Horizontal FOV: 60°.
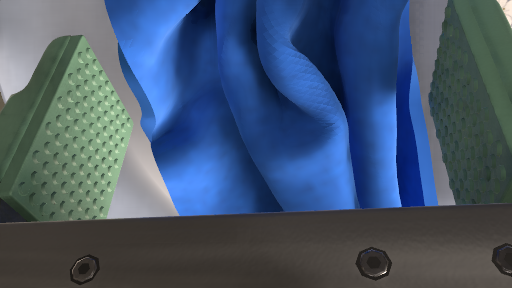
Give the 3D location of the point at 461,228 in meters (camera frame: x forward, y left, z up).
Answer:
(0.063, -0.029, -0.012)

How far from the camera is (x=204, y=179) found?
16.1cm

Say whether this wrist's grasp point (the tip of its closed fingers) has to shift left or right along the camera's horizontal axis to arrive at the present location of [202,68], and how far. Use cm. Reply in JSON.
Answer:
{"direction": "left", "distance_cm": 2.2}

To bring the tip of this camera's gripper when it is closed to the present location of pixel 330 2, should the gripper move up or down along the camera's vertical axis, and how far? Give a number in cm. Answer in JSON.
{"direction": "up", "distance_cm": 2.3}

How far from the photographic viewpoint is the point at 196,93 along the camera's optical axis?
16.0cm

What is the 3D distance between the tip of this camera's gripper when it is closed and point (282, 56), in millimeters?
9

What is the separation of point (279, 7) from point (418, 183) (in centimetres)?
8.2

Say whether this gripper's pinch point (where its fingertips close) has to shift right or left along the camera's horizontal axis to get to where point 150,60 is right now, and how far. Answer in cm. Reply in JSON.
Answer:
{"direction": "left", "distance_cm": 3.3}

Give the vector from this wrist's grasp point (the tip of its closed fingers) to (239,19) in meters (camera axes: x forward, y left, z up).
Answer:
(0.001, 0.007, 0.015)

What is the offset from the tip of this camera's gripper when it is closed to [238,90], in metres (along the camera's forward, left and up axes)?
(0.006, 0.008, -0.006)

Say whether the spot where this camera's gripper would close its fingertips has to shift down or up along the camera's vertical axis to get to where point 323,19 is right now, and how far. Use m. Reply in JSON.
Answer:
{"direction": "up", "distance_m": 0.019}

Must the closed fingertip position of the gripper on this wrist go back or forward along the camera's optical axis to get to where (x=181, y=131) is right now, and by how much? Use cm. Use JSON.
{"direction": "forward", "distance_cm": 2.9}

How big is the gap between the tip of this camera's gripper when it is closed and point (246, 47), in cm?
1.1

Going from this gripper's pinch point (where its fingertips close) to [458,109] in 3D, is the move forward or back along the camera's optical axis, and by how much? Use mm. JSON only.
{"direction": "back", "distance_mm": 26}

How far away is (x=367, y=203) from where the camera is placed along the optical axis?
0.143 m

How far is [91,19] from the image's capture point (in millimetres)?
158

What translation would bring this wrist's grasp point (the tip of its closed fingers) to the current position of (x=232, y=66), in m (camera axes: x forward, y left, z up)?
(0.005, 0.010, 0.002)

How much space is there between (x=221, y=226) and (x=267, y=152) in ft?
0.221

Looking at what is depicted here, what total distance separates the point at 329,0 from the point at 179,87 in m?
0.058

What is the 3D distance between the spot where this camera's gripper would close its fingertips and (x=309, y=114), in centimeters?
1.9
